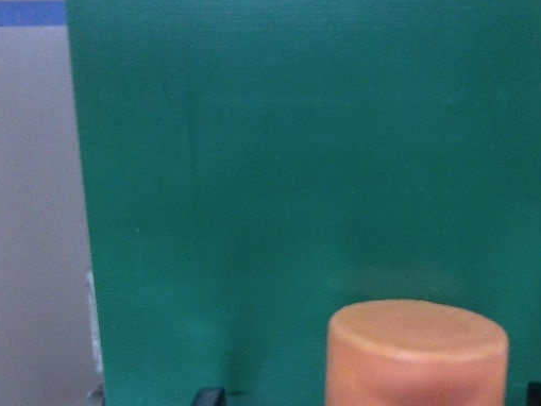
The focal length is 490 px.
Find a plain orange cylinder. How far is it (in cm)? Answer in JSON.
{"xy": [418, 367], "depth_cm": 12.4}
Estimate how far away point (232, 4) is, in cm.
13.6
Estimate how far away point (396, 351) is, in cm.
12.5
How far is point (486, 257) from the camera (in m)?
0.147
